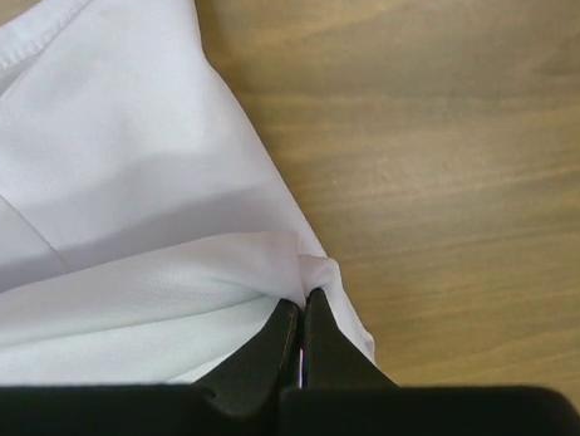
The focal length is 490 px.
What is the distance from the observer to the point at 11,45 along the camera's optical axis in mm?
178

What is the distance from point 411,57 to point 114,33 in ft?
0.352

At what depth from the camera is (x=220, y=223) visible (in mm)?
197

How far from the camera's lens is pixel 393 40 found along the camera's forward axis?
18.6 centimetres

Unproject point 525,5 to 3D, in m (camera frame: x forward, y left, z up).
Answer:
(0.182, -0.089, 0.080)

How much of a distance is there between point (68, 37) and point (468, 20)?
144mm

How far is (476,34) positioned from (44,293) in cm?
18.7

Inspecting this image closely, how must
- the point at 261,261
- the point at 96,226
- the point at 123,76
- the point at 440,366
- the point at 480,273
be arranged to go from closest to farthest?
the point at 261,261 < the point at 123,76 < the point at 96,226 < the point at 480,273 < the point at 440,366

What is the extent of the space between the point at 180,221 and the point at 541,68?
0.516 ft

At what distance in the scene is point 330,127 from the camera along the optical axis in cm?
20.0

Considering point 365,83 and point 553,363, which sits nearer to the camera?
point 365,83

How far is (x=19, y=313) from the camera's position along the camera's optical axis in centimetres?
18.2

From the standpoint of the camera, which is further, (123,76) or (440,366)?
(440,366)

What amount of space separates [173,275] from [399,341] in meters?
0.135

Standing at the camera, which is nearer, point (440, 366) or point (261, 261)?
point (261, 261)

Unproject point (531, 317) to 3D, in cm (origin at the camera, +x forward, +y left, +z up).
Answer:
(24.6, -12.6, -5.2)

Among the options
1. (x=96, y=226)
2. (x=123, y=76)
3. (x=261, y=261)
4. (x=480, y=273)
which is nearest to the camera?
(x=261, y=261)

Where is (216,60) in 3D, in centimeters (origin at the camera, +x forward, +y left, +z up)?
(18.8, 2.7, 5.9)

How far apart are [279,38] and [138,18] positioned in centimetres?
4.9

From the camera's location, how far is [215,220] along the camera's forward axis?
7.77 inches

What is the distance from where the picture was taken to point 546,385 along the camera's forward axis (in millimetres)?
267

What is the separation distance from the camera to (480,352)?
0.835ft

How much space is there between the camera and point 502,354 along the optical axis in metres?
0.256
